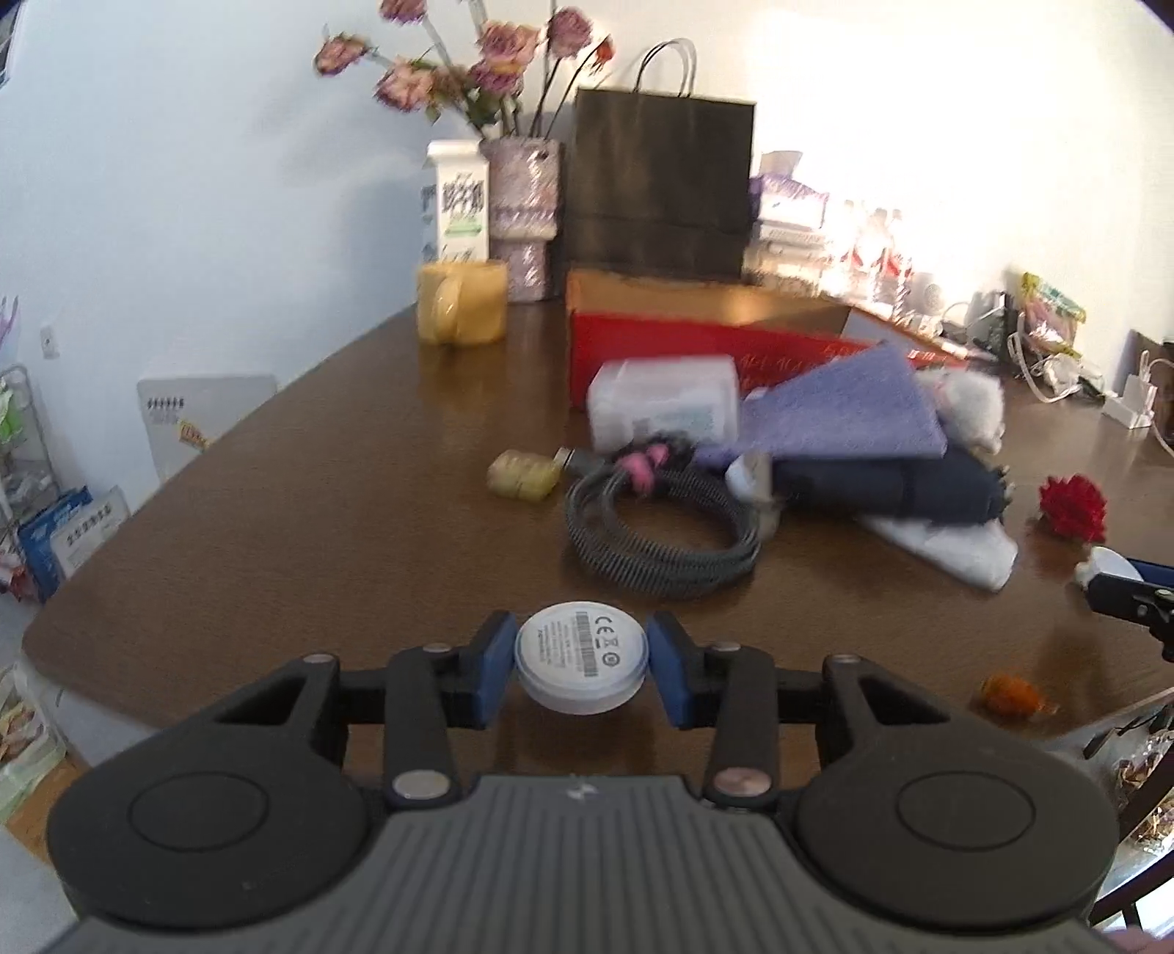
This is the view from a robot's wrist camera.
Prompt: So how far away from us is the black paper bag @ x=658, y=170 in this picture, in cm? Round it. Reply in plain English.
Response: Along the camera's viewing axis, the black paper bag @ x=658, y=170 is 66 centimeters out.

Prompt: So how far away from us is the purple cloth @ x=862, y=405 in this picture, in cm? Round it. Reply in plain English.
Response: Along the camera's viewing axis, the purple cloth @ x=862, y=405 is 28 centimeters out.

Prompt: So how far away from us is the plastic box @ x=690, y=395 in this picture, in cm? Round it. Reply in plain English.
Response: Along the camera's viewing axis, the plastic box @ x=690, y=395 is 30 centimeters out.

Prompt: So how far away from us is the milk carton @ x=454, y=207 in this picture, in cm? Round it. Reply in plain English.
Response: Along the camera's viewing axis, the milk carton @ x=454, y=207 is 63 centimeters out.

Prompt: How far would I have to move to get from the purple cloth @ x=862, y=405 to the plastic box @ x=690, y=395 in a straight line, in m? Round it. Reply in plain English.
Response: The distance of the purple cloth @ x=862, y=405 from the plastic box @ x=690, y=395 is about 0.10 meters.

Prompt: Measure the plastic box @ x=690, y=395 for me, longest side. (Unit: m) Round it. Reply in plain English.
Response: The overall length of the plastic box @ x=690, y=395 works out to 0.08 meters.

